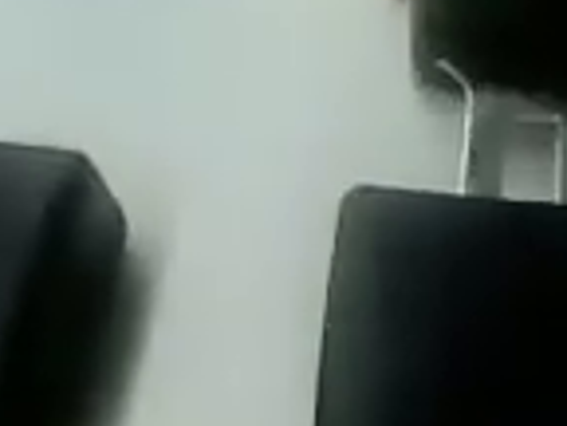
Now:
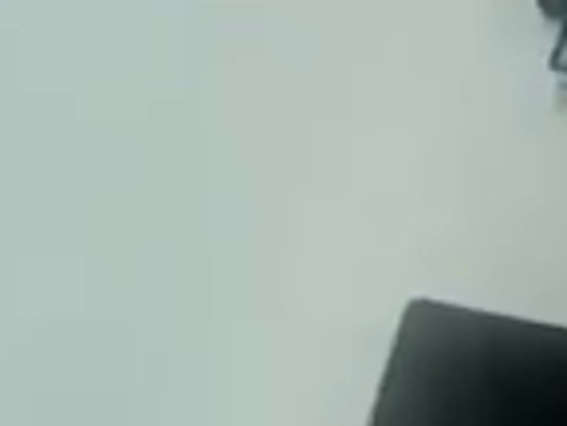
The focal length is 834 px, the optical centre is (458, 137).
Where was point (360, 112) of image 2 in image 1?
out of view
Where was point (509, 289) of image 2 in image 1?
[64, 125]
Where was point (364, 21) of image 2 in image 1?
out of view
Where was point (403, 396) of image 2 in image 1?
out of view
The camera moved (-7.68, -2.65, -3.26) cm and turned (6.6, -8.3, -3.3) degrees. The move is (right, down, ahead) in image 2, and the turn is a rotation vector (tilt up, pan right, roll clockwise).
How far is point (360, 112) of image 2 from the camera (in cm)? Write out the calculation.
In image 1: out of view, so can't triangulate
Depth ~ 26.5 cm
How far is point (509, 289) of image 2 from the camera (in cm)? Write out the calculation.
In image 1: (64, 125)
Lens distortion: too large to triangulate
Depth ~ 21.7 cm
